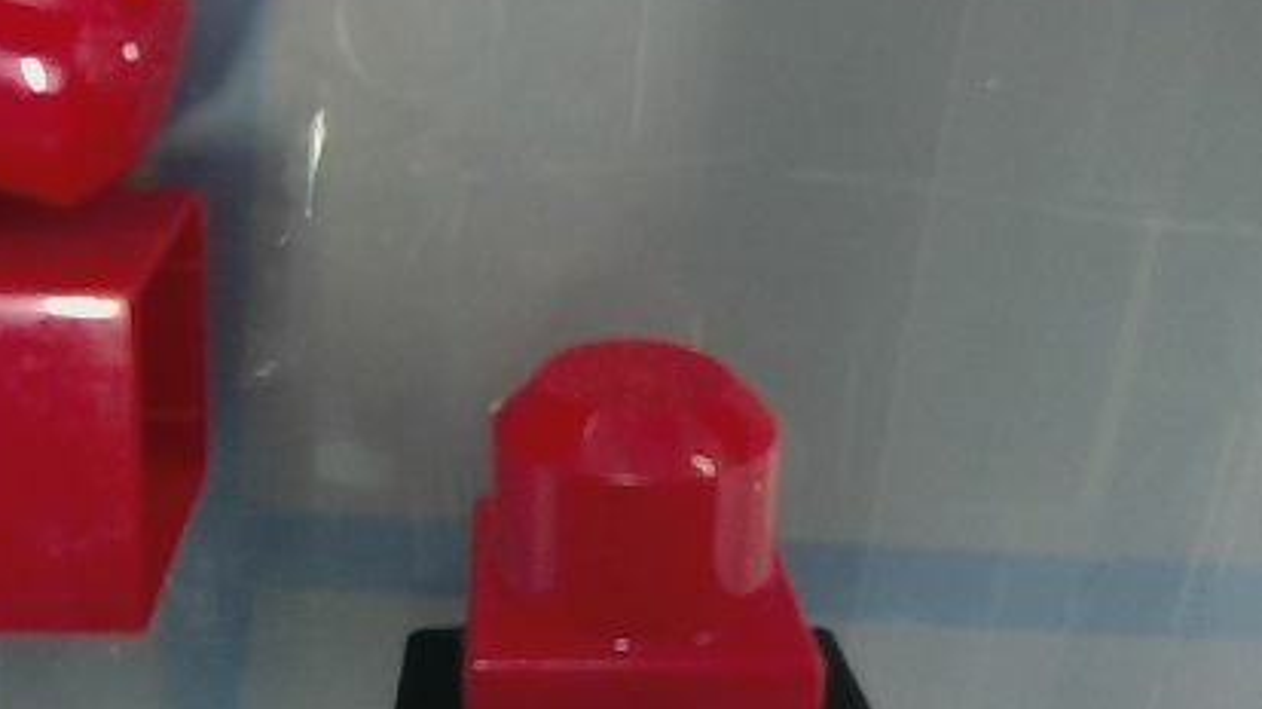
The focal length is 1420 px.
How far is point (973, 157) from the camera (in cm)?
15.2
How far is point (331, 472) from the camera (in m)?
0.156
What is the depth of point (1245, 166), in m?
0.154
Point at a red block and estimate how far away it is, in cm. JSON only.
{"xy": [646, 676], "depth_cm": 12.2}
